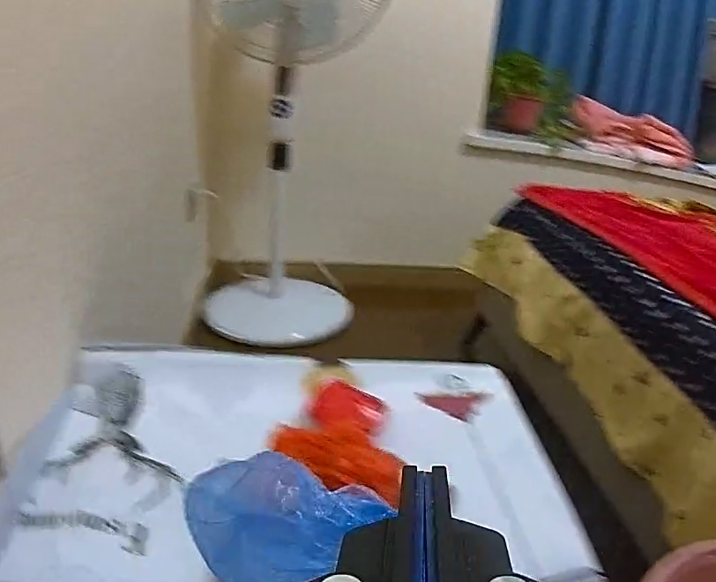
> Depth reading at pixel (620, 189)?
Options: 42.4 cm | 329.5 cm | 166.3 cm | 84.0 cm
166.3 cm
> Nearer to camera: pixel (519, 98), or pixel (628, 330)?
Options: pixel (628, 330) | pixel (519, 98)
pixel (628, 330)
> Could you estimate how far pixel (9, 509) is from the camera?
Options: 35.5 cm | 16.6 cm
35.5 cm
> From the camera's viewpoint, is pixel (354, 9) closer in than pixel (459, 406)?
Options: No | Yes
No
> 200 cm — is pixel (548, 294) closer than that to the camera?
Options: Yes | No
Yes
